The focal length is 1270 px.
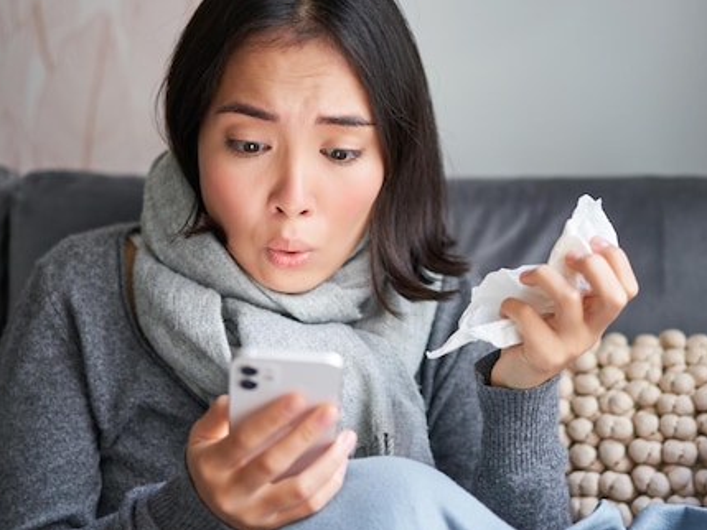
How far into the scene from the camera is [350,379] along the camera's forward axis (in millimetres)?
1329

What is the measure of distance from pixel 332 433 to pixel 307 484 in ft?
0.16

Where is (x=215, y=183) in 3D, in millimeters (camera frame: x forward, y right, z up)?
(1281, -139, 82)

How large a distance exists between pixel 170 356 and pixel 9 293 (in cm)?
46

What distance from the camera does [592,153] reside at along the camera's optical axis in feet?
6.61

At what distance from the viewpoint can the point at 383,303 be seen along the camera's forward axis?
141 cm

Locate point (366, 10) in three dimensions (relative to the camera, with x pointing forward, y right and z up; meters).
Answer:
(1.31, 0.01, 0.26)

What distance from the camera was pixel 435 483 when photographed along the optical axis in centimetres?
110

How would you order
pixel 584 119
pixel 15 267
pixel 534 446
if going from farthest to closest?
pixel 584 119 → pixel 15 267 → pixel 534 446

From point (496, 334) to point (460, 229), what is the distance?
562 mm

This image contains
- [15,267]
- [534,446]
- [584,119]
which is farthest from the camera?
[584,119]

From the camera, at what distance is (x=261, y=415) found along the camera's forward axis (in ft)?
3.17

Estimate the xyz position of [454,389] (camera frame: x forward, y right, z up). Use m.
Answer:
(1.47, 0.12, -0.14)

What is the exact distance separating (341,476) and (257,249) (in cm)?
32

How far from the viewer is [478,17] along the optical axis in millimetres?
1981

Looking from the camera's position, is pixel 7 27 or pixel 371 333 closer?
pixel 371 333

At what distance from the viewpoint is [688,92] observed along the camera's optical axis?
1978 millimetres

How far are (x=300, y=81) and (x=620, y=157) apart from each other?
892 millimetres

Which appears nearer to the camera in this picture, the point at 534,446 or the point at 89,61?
the point at 534,446

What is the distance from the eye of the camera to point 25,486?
1264 mm

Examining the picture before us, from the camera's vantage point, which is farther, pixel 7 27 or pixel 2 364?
pixel 7 27

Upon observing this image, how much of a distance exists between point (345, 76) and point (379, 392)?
330 mm

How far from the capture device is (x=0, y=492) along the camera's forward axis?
50.4 inches
